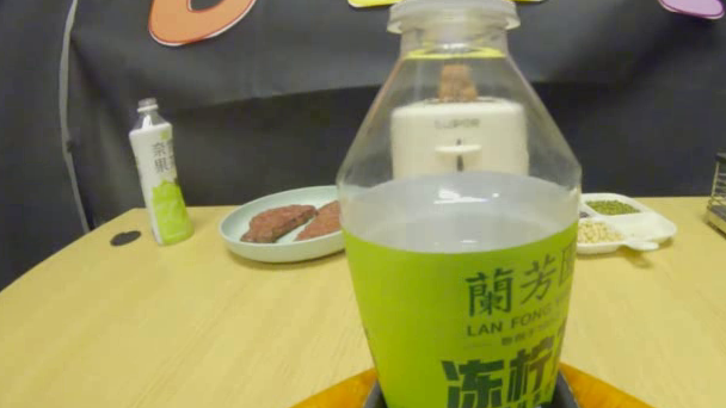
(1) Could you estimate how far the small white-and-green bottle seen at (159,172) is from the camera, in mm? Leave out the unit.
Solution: 448
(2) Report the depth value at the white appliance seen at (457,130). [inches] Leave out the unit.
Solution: 3.0
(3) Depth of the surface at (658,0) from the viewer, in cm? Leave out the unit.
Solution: 42.0
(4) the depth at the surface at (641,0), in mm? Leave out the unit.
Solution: 431
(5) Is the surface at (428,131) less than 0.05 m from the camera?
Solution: no
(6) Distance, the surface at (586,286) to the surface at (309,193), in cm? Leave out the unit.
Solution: 38.9
